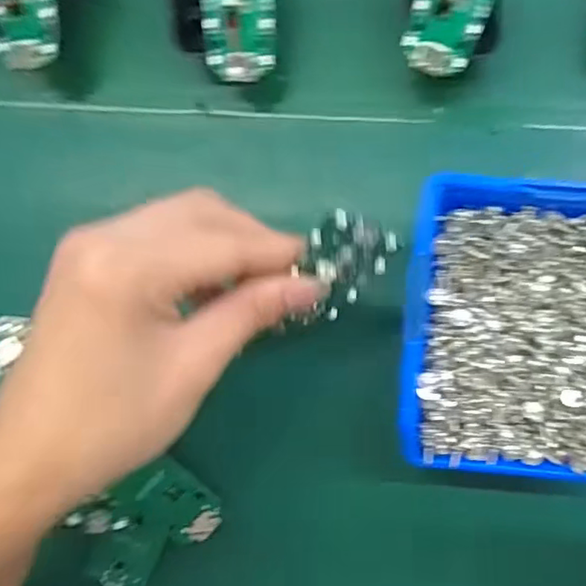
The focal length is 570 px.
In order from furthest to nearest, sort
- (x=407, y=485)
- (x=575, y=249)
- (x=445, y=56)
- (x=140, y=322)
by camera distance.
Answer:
(x=407, y=485), (x=445, y=56), (x=575, y=249), (x=140, y=322)

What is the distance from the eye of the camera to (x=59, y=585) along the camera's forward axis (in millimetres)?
312

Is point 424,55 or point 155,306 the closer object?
point 155,306

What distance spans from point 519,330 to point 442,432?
0.183ft

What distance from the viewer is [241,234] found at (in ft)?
0.728

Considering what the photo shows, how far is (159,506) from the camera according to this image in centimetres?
29.6

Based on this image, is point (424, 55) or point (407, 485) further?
point (407, 485)

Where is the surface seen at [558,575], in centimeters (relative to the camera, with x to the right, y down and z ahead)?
(15.2, 16.3, 29.2)

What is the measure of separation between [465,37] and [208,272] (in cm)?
17.1

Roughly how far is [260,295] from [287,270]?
1.6 centimetres

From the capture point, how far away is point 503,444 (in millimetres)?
234

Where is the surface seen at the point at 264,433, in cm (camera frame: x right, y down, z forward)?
(-1.3, 7.6, 30.5)

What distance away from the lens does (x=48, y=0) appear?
0.320 meters

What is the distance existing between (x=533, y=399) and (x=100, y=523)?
21.8 centimetres

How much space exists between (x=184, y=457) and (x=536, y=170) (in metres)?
0.254

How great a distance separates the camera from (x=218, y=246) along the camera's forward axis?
0.705 ft

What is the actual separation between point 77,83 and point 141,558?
3.106ft

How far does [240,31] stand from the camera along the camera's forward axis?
0.300m

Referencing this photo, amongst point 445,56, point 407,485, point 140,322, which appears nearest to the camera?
point 140,322

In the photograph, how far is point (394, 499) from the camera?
1.027 feet

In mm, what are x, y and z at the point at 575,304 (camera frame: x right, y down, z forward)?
(123, 5, 233)

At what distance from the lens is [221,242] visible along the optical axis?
217 millimetres

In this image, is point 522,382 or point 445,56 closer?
point 522,382
